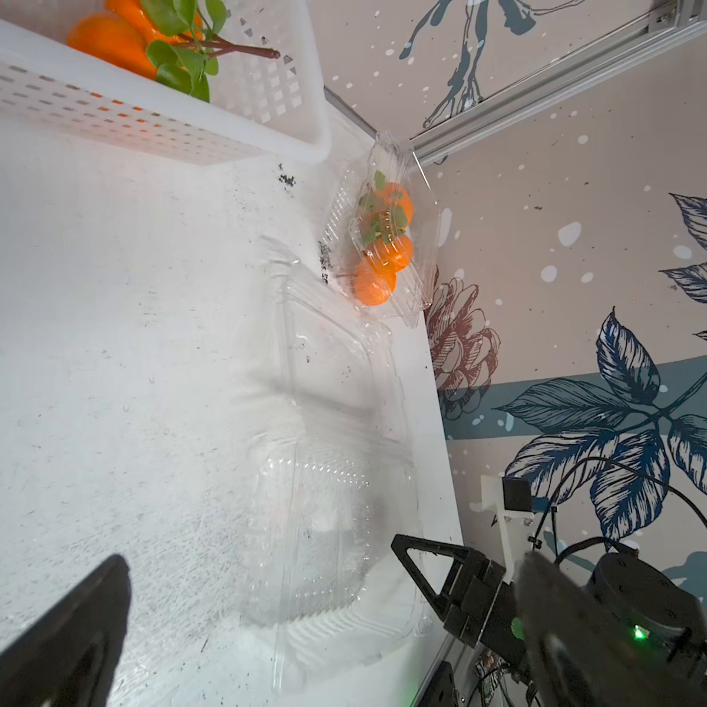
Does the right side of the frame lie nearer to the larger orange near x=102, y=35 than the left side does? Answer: no
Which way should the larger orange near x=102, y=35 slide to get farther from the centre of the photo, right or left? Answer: left
